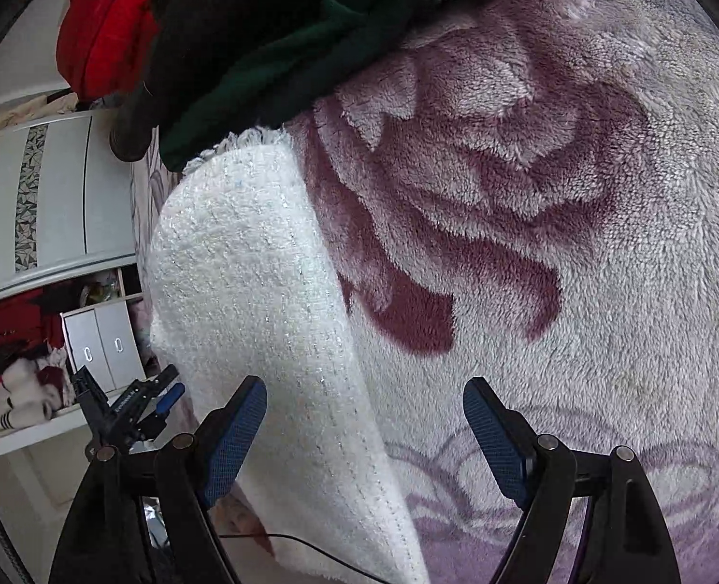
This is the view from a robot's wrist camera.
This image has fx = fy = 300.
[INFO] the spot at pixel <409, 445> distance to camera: 23.9 cm
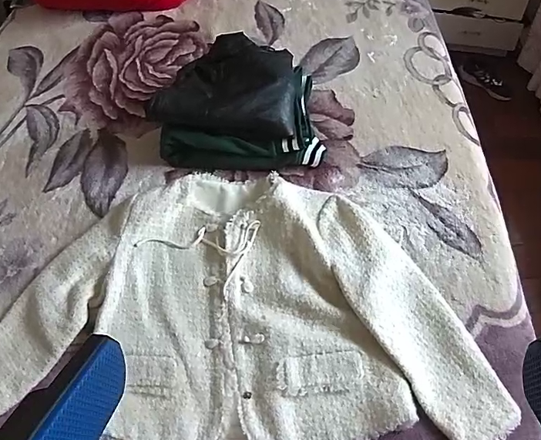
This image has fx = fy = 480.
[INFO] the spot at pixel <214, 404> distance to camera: 96.3 cm
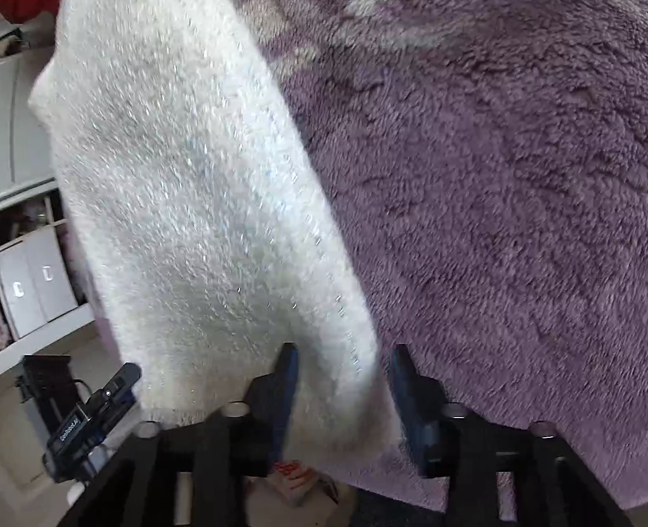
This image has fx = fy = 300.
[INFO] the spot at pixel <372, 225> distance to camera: 15.9 cm
